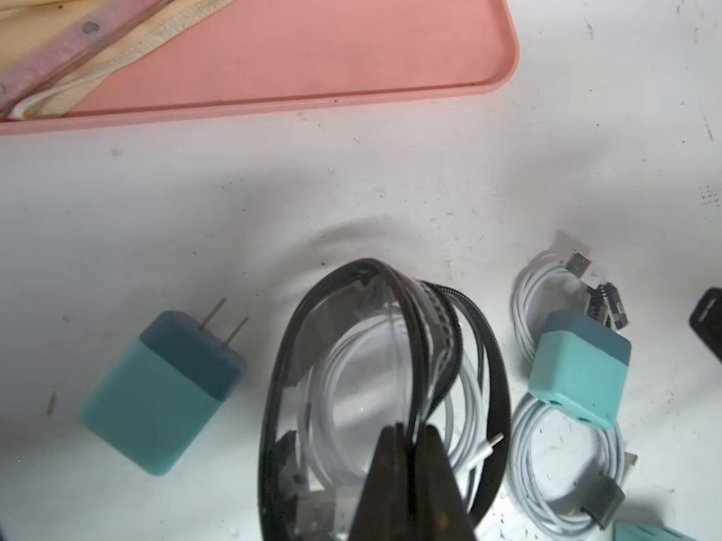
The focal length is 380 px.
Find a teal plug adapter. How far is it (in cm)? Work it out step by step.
Location: (154, 402)
Endpoints: (133, 345), (216, 411)
Size in the image = √((216 - 133)² + (411 - 345)²) = 106 px
Real size ≈ 3.9 cm
Distance from the camera = focal length · real size / size in the image = 380 · 3.9 / 106 = 14.0 cm
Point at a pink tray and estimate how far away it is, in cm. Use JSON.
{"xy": [387, 18], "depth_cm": 24.3}
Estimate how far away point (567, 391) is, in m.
0.19
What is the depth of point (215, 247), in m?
0.19
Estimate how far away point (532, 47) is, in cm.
27.9
